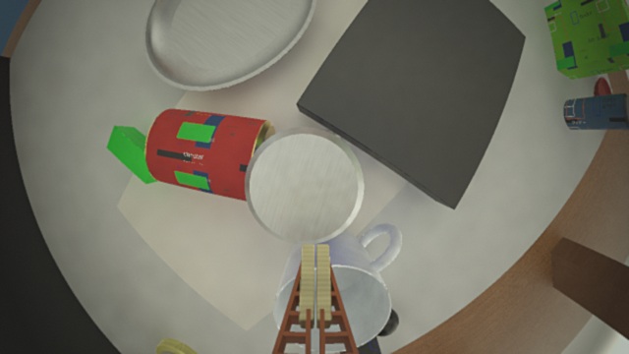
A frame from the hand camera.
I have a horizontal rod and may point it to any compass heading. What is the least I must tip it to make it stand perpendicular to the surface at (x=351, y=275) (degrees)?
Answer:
89
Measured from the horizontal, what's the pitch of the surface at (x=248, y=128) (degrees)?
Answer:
47
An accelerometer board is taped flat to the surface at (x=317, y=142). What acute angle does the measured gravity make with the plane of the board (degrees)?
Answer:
89
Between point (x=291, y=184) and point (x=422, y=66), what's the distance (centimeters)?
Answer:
16.7
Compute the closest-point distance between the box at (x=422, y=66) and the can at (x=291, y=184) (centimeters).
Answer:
1.2
